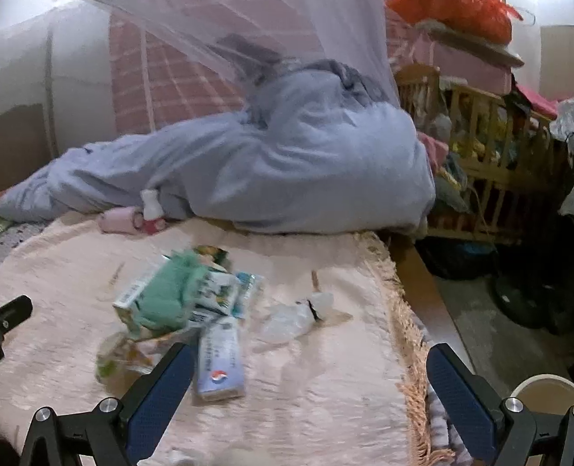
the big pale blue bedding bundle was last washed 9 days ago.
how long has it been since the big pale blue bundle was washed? 9 days
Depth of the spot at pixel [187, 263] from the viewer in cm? 31.7 centimetres
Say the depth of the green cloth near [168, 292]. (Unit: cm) 27.8 centimetres
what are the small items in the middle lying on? they're lying on a pale, patterned sheet that looks like bedding.
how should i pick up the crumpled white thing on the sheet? pinch it gently from above so you don't tear it or drag the sheet along.
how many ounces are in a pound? there are 16 ounces in a pound.
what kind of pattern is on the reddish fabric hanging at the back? checkered
